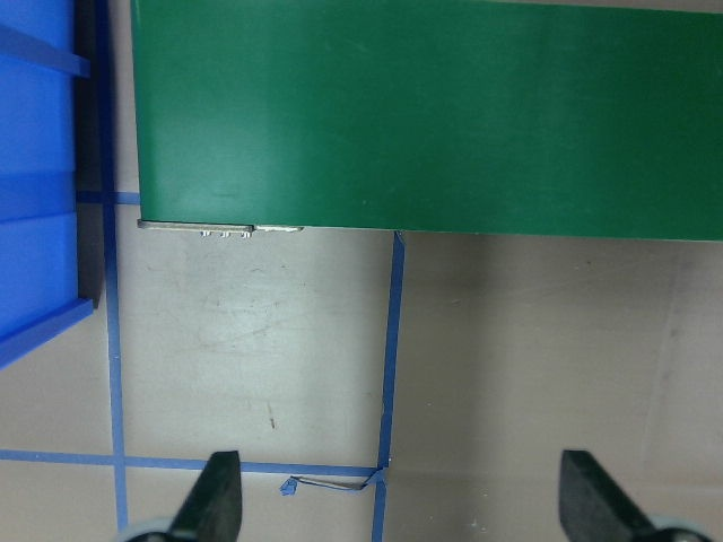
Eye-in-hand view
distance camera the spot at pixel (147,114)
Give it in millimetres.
344 mm.
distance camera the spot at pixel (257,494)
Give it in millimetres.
485 mm.
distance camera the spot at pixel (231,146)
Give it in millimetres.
349 mm.
